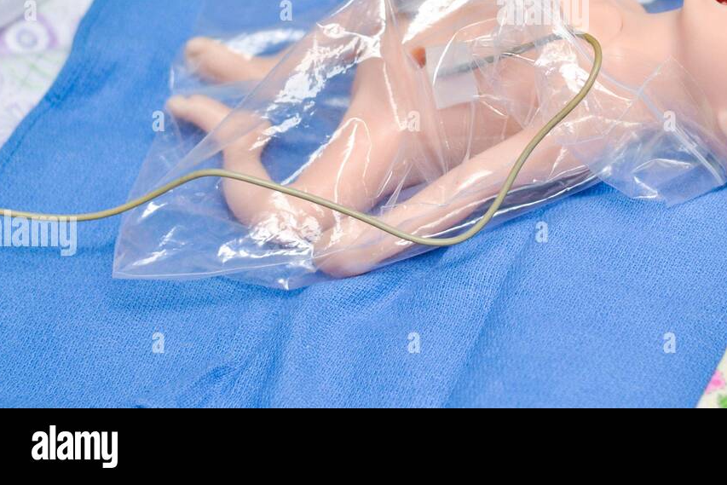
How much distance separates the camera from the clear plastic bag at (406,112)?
That's 78.5 cm.
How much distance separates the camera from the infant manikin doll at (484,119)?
That's 79.2 cm.
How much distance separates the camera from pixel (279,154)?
That's 80.5 cm.
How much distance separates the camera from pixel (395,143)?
That's 78.3 cm.
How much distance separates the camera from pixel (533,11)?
That's 79.0 cm.
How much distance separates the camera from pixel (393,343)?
That's 74.3 cm.
